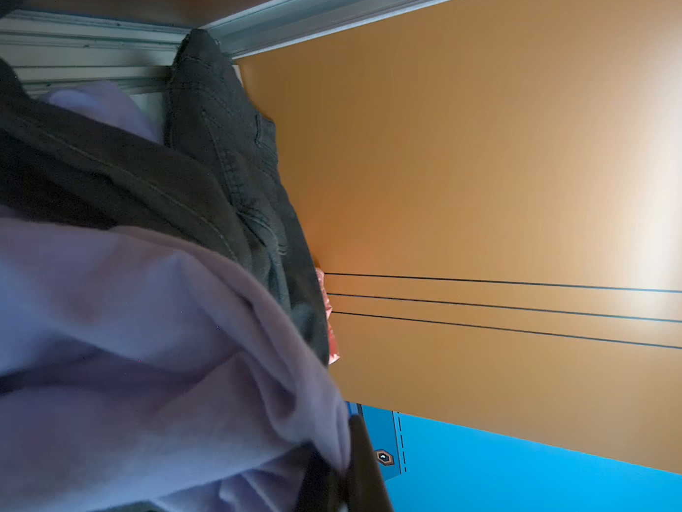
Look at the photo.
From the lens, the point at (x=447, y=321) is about 0.51 m away.
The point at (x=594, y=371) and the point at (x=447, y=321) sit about 0.20 m from each other.
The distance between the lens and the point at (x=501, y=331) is 0.48 m.
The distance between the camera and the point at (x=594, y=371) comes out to 0.45 m.
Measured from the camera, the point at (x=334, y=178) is 0.49 m away.
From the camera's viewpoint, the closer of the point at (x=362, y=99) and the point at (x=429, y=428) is the point at (x=362, y=99).
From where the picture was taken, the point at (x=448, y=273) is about 0.48 m away.
